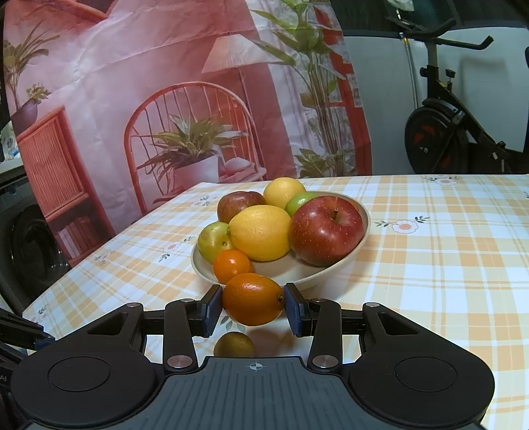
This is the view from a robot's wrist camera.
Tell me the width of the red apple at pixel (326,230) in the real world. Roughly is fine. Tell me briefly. 66 millimetres, roughly.
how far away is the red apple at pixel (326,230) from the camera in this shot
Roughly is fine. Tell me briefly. Around 188 millimetres.
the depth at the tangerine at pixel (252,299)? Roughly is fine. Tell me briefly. The depth is 131 millimetres.
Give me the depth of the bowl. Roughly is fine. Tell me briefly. Roughly 234 millimetres.
